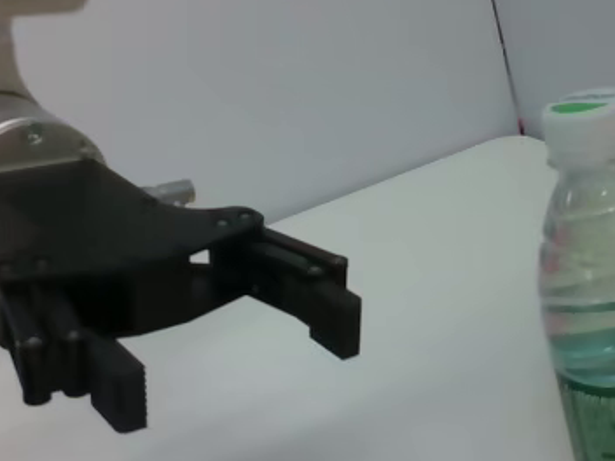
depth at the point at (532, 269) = 26.3 inches
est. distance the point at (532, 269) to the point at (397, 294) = 3.5 inches
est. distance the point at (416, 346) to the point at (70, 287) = 13.1 inches
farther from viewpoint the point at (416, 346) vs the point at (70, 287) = The point at (416, 346)
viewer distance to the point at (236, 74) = 33.8 inches
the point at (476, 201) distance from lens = 31.9 inches
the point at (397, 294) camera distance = 27.3 inches
